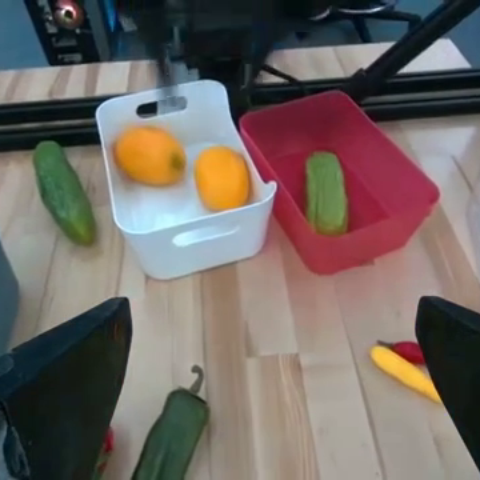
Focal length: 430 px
If the green pepper seen at 170,434 were put where the cucumber is and the cucumber where the green pepper seen at 170,434 is, would the cucumber be moving away from the camera? Answer: no
Between the cucumber and the image centre, which has the smaller pixel x-coordinate, the centre or the object? Answer: the object
Which direction should the green pepper seen at 170,434 be pushed, toward the camera or away from the camera, so it ends up the same distance from the lens as the cucumber? Answer: away from the camera
Drawing a vertical divider line midway between the cucumber and the green pepper seen at 170,434, which side of it is the cucumber on, left or right? Answer: left
